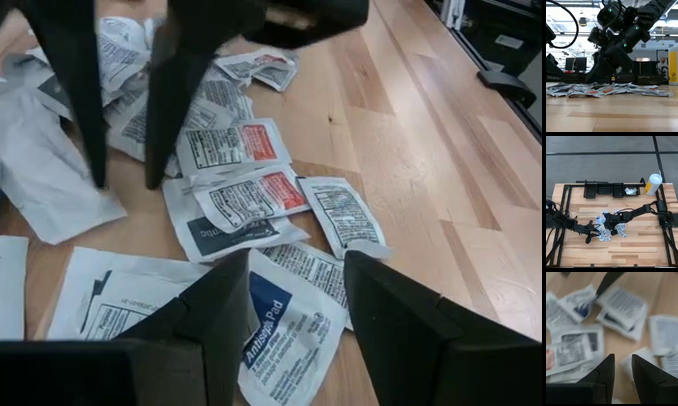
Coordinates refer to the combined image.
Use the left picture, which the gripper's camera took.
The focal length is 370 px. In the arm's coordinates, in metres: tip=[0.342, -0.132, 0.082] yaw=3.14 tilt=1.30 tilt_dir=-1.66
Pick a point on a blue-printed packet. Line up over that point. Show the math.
Blue-printed packet: at (280, 327)
Where the gripper would land: (268, 330)
Gap right in the image ≈ 0.005 m
Gap up in the image ≈ 0.002 m
Image right, in the arm's axes = (cos(yaw), sin(yaw)) = (cos(3.14), sin(3.14)) = (-1.000, 0.002)
Image up, in the arm's axes = (-sin(yaw), cos(yaw)) = (-0.002, -1.000)
Move = gap right × image right + gap up × image up = 0.005 × (-1.000, 0.002) + 0.002 × (-0.002, -1.000) = (-0.005, -0.002) m
Goal = tip + move = (0.342, -0.132) + (-0.005, -0.002) = (0.337, -0.134) m
Length of the move = √((-0.005)² + (-0.002)²) = 0.005 m
Lined up already (within 0.02 m)? 0.005 < 0.02, so yes
